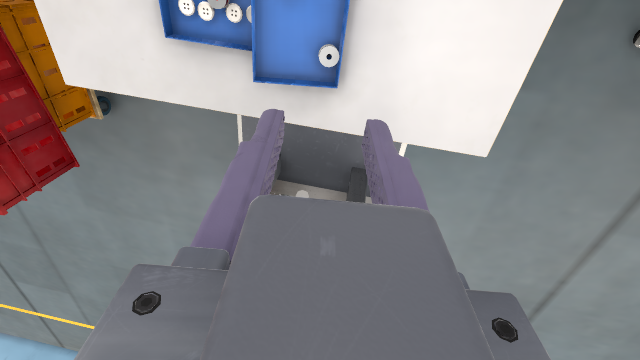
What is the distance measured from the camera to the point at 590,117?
1028 millimetres

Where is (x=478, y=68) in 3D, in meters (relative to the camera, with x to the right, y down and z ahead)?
(0.161, -0.113, 0.314)

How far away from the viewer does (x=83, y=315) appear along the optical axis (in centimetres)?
254.6

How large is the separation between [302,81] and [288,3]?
0.244 ft

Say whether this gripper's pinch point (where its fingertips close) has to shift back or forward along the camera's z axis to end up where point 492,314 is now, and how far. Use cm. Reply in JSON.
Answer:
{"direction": "back", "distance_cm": 10.5}

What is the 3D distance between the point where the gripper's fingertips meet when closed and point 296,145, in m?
0.87

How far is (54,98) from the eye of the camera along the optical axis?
3.462 feet

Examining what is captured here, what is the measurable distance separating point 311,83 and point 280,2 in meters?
0.08

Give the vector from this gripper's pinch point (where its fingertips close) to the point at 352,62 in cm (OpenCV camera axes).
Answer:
(3.3, -9.9, 16.5)

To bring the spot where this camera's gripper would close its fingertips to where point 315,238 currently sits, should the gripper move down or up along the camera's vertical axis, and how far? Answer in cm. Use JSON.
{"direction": "down", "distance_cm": 3.6}

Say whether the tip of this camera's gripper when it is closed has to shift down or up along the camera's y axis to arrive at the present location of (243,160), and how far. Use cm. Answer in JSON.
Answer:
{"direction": "down", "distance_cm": 2.0}

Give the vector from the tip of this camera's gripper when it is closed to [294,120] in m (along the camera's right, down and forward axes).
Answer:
(-0.034, -0.046, 0.215)

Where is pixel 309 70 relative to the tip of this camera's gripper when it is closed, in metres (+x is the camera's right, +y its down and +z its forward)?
(-0.014, -0.091, 0.167)

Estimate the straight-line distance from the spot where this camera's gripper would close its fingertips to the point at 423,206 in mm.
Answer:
79

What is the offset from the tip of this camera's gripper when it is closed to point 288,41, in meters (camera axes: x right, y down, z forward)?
(-0.034, -0.114, 0.148)

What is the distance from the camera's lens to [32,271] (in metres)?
2.28

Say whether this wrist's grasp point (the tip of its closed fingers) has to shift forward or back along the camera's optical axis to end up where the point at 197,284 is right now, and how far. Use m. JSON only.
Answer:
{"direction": "back", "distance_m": 0.106}

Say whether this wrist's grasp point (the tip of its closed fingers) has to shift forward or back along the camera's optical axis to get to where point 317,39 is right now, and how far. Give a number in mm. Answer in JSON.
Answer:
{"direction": "forward", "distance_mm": 149}

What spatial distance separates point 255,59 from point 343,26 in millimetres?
95

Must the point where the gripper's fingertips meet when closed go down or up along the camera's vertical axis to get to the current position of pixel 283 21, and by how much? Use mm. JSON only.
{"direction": "up", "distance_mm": 128}
